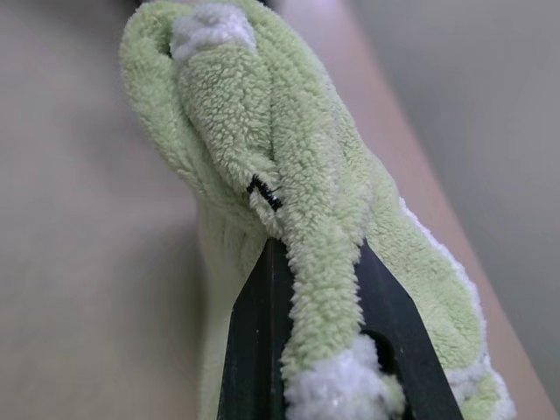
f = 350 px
**Question:** Find which of the point at (x=282, y=275) and the point at (x=176, y=59) lies farther from the camera.
**Answer:** point at (x=176, y=59)

**Question:** Give me the depth of the point at (x=233, y=91). (in centimeters)
**Answer:** 7.7

**Question:** Give the depth of the point at (x=232, y=318) relative to the camera. (in centimeters)
**Answer:** 6.2

**Question:** Tell me the distance from the camera to the point at (x=278, y=43). (in centimeters)
**Answer:** 8.2

**Question:** I want to know how far the point at (x=400, y=374) is from the camera. (in centimeters)
**Answer:** 5.5

**Question:** From this vantage point, how far off is the point at (x=325, y=129) in centimeters?
**Answer:** 7.5

